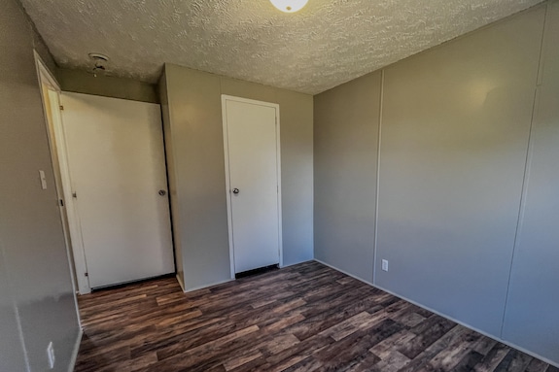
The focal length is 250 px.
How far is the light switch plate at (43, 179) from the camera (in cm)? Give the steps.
Opposite edges: (41, 170), (44, 189)
Physical size ≈ 12.6 cm
Size in pixels = √((44 - 41)² + (189 - 170)²) = 19 px
Distance from the camera = focal length · physical size / size in pixels = 250 · 12.6 / 19 = 165.8 cm
